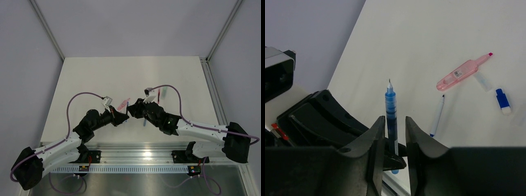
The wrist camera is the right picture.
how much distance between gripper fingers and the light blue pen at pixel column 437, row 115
~19.3 cm
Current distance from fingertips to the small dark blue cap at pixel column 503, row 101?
~20.1 cm
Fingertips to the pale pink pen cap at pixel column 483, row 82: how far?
~21.5 cm
